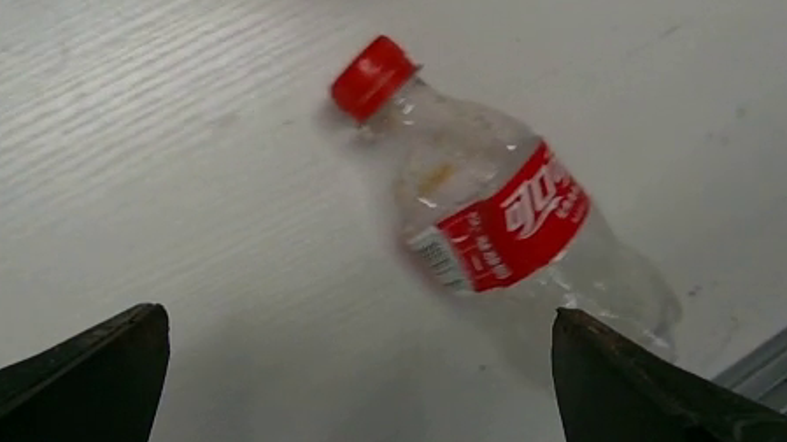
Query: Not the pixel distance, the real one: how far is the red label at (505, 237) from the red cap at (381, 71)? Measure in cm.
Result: Straight line: 7.2 cm.
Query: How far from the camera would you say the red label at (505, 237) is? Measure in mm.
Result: About 239 mm.
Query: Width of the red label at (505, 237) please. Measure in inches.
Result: About 1.2 in, judging by the image.
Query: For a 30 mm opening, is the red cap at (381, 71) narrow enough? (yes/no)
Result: Yes
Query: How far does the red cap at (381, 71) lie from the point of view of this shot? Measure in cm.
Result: Its depth is about 23.6 cm.
